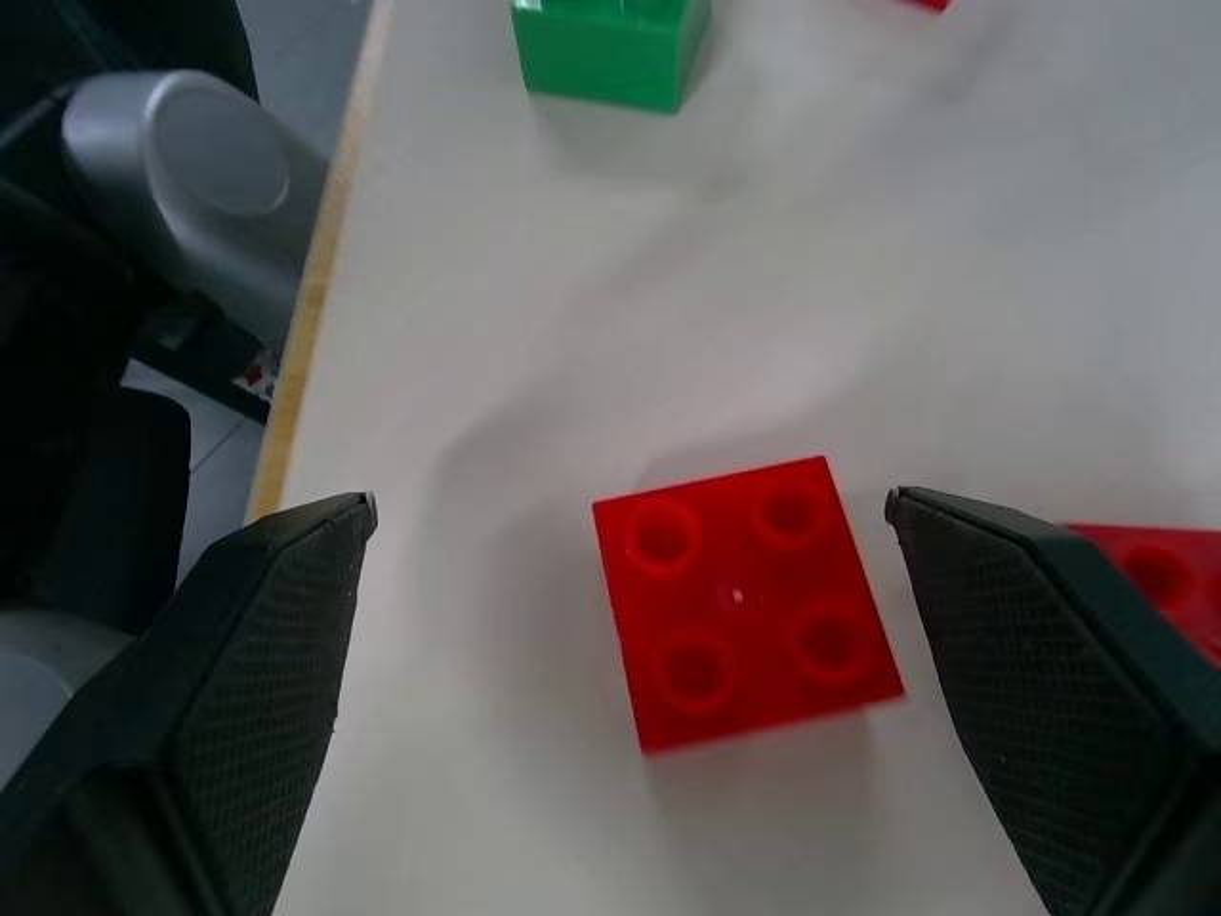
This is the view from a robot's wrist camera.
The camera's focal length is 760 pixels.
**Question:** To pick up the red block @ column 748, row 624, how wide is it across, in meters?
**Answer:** 0.031 m

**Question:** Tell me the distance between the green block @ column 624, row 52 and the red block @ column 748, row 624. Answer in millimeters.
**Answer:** 108 mm

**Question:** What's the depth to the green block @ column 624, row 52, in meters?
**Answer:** 0.140 m

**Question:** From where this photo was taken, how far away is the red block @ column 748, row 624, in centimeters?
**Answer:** 9.1 cm

